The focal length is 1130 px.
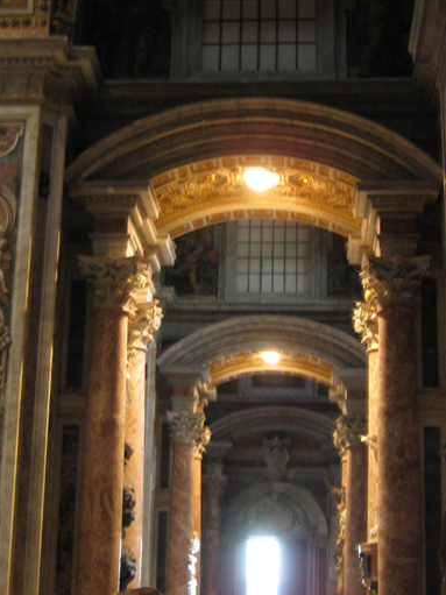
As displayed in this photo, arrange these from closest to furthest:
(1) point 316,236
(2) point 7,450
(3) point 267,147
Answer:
(2) point 7,450 < (3) point 267,147 < (1) point 316,236

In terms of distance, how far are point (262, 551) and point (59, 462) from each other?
23.8 meters

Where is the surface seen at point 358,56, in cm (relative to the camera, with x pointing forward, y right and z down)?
(1589, 190, -339)

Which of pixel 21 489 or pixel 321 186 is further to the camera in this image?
pixel 321 186

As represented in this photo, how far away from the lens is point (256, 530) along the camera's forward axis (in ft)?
118

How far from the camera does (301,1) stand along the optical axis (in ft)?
53.8

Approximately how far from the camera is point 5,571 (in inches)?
479

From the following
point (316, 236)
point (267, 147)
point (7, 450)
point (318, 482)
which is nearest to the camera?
point (7, 450)

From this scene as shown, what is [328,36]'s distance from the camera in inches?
629

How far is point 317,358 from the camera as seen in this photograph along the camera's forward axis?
23346 millimetres

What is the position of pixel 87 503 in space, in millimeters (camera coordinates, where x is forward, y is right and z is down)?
(14135, -1701, 2595)

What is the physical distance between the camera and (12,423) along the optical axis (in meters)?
12.6

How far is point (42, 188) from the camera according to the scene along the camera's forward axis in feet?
44.8

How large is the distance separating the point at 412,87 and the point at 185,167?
320 centimetres

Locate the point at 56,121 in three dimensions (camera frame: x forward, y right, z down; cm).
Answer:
(1402, -209, -220)

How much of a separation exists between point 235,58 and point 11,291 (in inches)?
211

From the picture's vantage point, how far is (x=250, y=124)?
14994 mm

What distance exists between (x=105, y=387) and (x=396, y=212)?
4.41 metres

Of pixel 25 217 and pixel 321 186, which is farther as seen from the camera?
pixel 321 186

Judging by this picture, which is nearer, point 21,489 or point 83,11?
point 21,489

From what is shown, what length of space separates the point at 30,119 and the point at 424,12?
18.5ft

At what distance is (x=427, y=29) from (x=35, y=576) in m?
7.23

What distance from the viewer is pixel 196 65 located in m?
16.0
